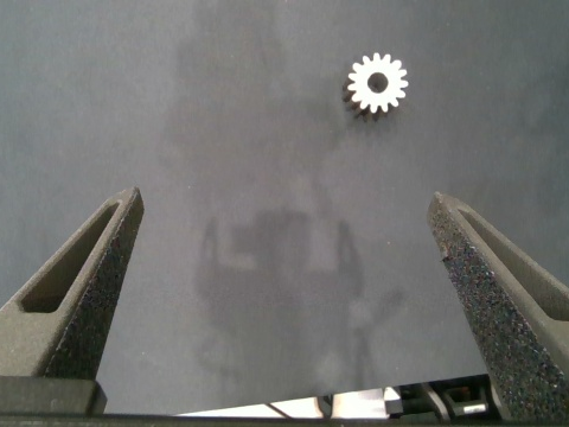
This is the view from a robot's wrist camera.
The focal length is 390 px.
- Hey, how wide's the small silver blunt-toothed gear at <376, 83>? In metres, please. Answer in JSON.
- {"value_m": 0.044}
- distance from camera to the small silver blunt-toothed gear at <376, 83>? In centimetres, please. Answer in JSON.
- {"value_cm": 28.7}
